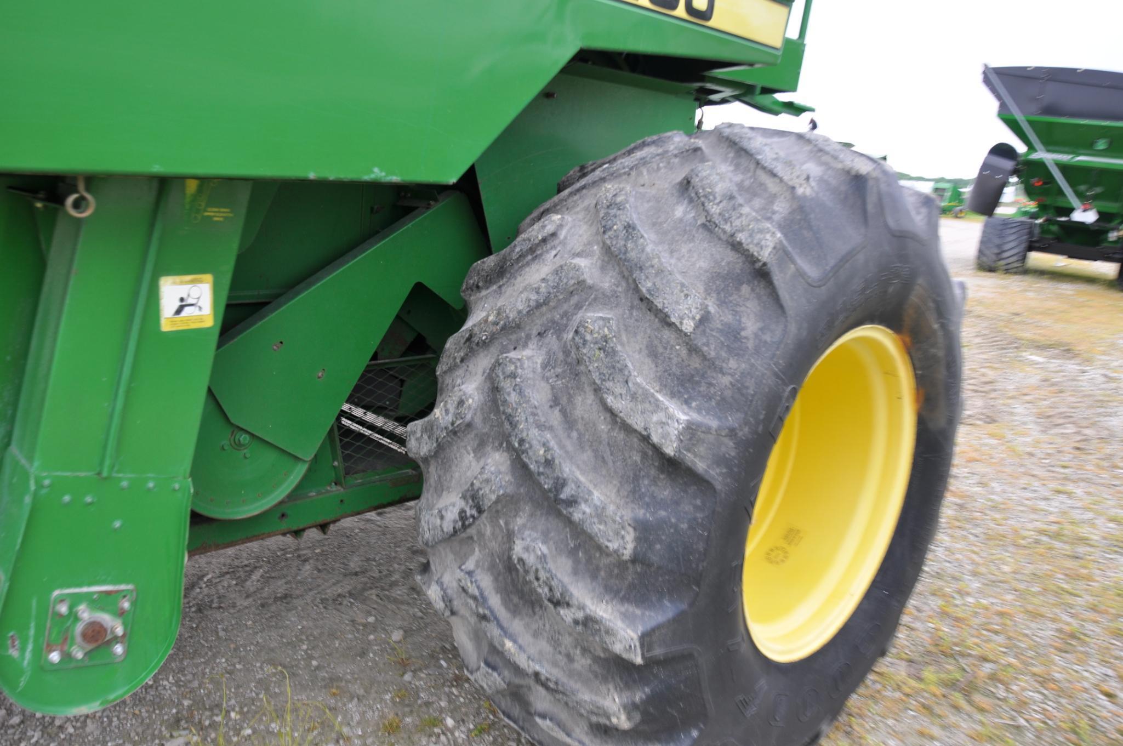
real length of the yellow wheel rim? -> Roughly 0.85 metres.
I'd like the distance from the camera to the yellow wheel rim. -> Roughly 2.82 metres.
